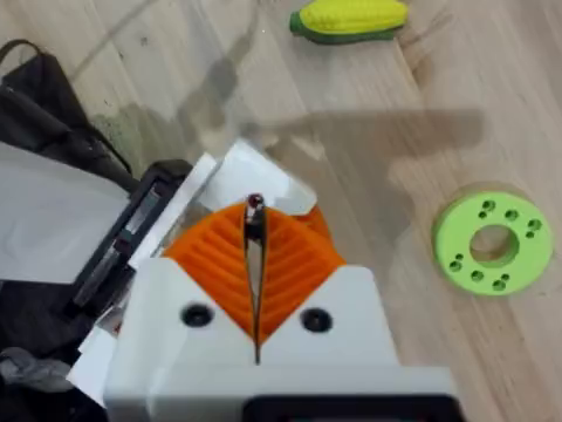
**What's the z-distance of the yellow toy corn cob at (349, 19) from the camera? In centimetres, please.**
32.8 cm

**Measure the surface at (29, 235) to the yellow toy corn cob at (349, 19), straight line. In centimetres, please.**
27.1 cm

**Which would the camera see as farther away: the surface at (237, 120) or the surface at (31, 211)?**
the surface at (237, 120)

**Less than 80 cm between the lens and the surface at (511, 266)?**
yes

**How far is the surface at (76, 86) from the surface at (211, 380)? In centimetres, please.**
38.7 cm

